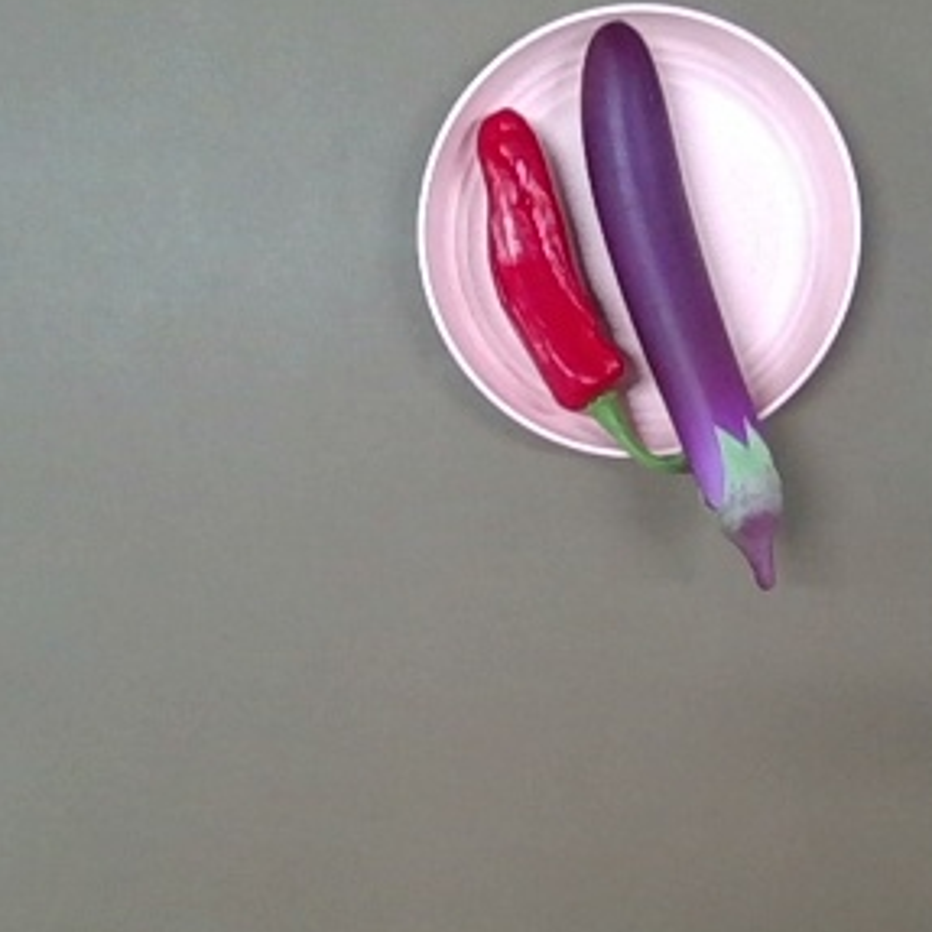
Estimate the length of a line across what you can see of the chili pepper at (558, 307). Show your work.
Actual size: about 15.5 cm
Edge pixels: (478, 127), (621, 447)
Size in the image = sqrt((621 - 478)^2 + (447 - 127)^2) = 350 px
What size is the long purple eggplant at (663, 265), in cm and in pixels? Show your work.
Actual size: about 24.9 cm
Edge pixels: (595, 35), (759, 585)
Size in the image = sqrt((759 - 595)^2 + (585 - 35)^2) = 574 px
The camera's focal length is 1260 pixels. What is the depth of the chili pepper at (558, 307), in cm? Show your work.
Distance from the camera = focal length * actual size / size in the image = 1260 * 15.5 / 350 = 55.8 cm
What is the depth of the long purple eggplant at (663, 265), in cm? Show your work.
Distance from the camera = focal length * actual size / size in the image = 1260 * 24.9 / 574 = 54.7 cm
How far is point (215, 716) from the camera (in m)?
0.632
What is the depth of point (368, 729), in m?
0.631
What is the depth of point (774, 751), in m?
0.627
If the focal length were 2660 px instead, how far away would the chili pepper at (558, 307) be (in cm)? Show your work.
Distance from the camera = focal length * actual size / size in the image = 2660 * 15.5 / 350 = 117.8 cm
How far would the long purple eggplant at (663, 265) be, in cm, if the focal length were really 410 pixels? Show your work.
Distance from the camera = focal length * actual size / size in the image = 410 * 24.9 / 574 = 17.8 cm
